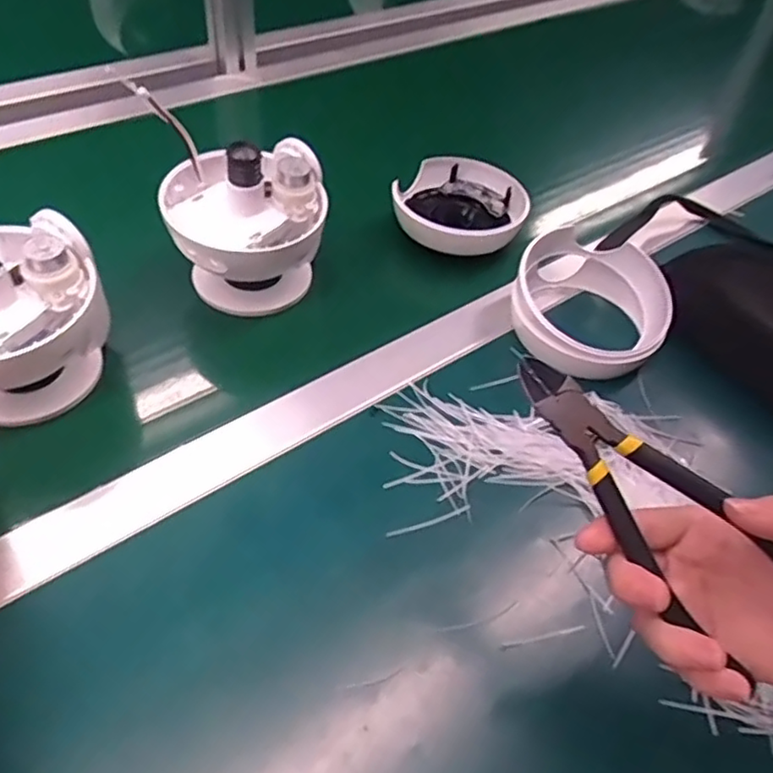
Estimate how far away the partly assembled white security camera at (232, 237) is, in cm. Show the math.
Endpoints: (242, 141), (242, 316)
Physical size ~ 12.8 cm
Size in pixels = 316 - 141 = 175 px
Focal length ~ 660 px
Depth = focal length * physical size / size in pixels = 660 * 12.8 / 175 = 48.3 cm
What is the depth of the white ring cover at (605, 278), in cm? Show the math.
Endpoints: (510, 305), (673, 305)
Physical size ~ 12.4 cm
Size in pixels = 673 - 510 = 163 px
Depth = focal length * physical size / size in pixels = 660 * 12.4 / 163 = 50.2 cm
